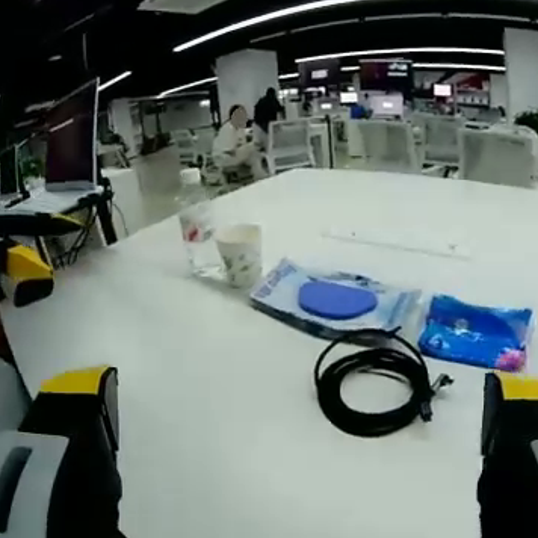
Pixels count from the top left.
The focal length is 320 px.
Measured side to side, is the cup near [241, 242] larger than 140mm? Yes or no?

No.

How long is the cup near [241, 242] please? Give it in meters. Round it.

Roughly 0.10m at its longest.

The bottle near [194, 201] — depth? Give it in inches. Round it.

The depth is 19in.

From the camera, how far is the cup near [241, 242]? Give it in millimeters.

Somewhere near 442mm.

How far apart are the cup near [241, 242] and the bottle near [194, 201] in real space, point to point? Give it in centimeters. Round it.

Straight line: 11cm.

